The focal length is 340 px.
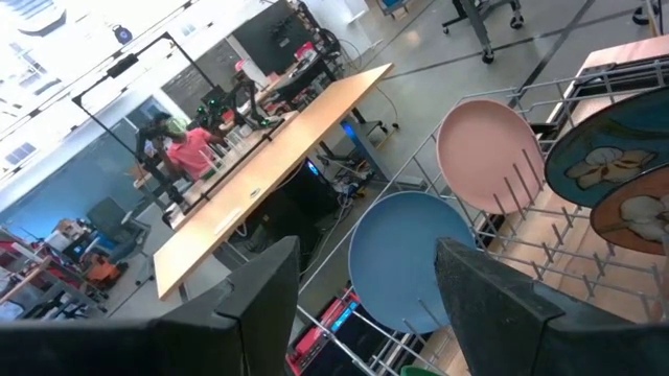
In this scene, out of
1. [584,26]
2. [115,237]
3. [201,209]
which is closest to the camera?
[201,209]

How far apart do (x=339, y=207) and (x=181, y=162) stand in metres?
1.291

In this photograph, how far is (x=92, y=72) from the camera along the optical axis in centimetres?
358.1

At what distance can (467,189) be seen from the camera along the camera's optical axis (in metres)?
0.529

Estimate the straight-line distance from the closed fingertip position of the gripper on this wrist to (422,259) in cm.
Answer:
40.5

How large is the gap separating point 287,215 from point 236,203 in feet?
1.916

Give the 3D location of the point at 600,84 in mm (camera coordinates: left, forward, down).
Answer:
(-546, 695, -223)

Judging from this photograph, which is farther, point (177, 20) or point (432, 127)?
point (177, 20)

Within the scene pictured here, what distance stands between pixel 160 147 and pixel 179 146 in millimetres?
135

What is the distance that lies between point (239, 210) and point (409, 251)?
138.0 centimetres

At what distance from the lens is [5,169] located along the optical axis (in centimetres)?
354.2

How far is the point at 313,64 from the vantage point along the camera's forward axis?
2.811 meters

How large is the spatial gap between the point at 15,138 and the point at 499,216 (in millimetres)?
4712

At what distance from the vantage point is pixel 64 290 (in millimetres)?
4204

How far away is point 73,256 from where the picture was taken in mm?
4287

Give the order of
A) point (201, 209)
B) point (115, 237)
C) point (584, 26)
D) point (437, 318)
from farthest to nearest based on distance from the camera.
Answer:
point (115, 237)
point (584, 26)
point (201, 209)
point (437, 318)

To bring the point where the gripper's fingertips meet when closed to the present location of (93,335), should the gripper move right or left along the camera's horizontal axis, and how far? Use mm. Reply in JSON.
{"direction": "left", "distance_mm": 35}

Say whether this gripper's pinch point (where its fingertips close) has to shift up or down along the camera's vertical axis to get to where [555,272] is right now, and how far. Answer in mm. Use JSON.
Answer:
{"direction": "down", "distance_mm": 94}

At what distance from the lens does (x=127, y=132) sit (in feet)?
11.541

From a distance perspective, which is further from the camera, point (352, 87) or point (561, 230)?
point (352, 87)

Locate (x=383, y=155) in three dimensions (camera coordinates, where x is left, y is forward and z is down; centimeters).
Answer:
(-39.6, 295.8, -31.7)

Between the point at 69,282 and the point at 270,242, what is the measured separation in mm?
3737

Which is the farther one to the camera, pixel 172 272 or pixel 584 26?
pixel 584 26

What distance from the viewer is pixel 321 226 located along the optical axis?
2652 mm

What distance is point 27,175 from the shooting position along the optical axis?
3743 mm

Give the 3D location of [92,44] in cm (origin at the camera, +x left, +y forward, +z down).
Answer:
(257.9, 352.1, -154.9)

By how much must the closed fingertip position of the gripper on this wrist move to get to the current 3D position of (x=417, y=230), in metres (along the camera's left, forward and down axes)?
(-0.107, 0.387, 0.038)
